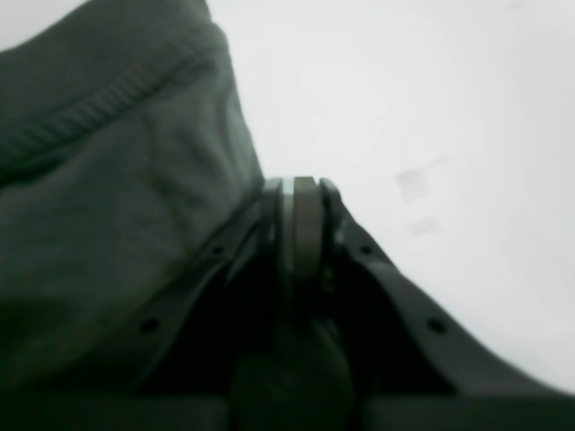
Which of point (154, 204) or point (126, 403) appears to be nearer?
point (126, 403)

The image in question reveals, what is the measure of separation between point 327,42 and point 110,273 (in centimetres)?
12.7

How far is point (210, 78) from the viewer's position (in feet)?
0.453

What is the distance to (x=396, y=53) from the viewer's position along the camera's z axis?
121 millimetres

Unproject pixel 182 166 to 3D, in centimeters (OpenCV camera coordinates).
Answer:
(-4.3, -2.0, 13.5)

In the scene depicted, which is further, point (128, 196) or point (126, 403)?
point (128, 196)

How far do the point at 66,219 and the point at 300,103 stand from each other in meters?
0.111

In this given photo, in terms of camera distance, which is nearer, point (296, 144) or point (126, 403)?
point (126, 403)

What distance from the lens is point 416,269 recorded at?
4.28 inches

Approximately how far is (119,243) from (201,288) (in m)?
0.082

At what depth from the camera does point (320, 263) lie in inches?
3.75

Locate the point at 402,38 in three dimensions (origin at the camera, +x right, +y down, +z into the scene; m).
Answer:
(0.043, -0.066, 0.121)

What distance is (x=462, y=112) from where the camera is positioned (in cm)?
11.2

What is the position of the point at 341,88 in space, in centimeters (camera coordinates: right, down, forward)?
(2.1, -4.9, 12.6)

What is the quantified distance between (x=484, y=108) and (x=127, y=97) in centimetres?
14.3

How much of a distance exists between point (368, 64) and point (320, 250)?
0.077 metres

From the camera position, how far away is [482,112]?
109 millimetres

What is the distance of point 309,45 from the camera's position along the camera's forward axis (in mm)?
131

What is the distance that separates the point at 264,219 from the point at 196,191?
0.050 meters

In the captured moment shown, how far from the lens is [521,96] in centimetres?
10.6

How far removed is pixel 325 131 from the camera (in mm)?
126
